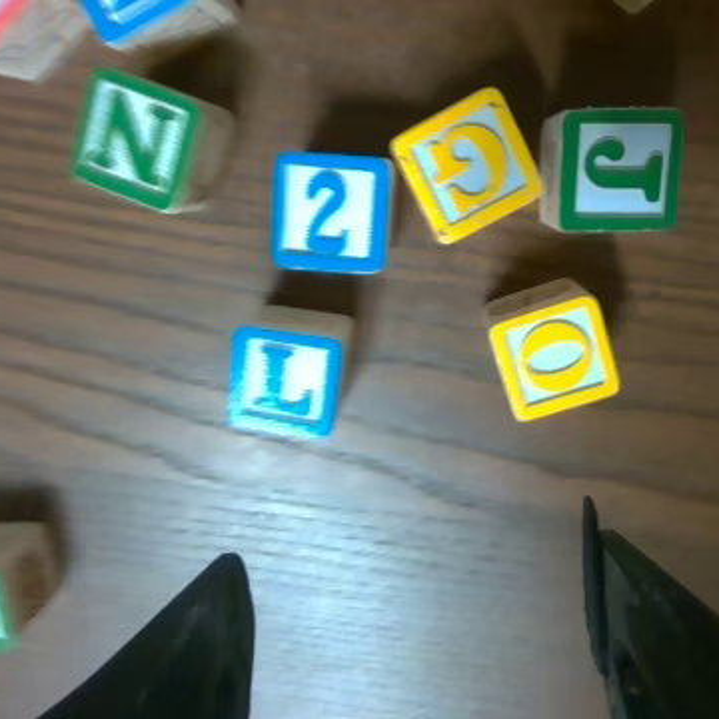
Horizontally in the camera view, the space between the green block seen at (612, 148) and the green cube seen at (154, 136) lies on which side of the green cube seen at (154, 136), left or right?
right

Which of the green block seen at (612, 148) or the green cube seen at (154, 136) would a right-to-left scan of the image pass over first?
the green block

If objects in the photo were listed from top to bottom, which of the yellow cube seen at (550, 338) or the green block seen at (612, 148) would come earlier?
the green block

